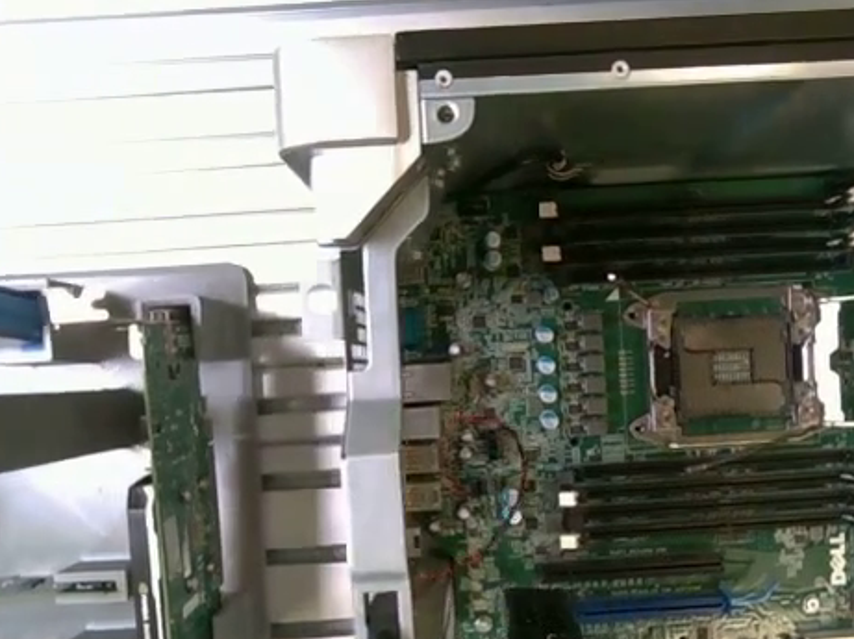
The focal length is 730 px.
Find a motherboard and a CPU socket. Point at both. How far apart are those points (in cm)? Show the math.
Motherboard: at (708, 410), depth ≈ 35.9 cm
CPU socket: at (728, 376), depth ≈ 35.9 cm
Gap across the image ≈ 1.9 cm
Depth gap = 35.9 − 35.9 = 0.0 cm
Total distance = √(gap across the image² + depth gap²) = √(1.9² + 0.0²) = 1.9 cm
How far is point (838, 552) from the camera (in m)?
0.36
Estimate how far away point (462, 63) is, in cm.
20.6
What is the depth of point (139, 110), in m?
0.37
